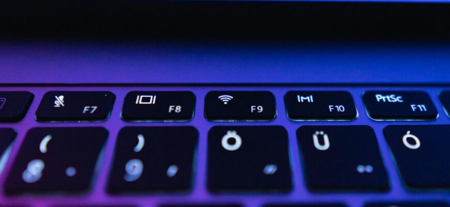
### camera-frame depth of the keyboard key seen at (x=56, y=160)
The camera is 2.7 inches from the keyboard key seen at (x=56, y=160).

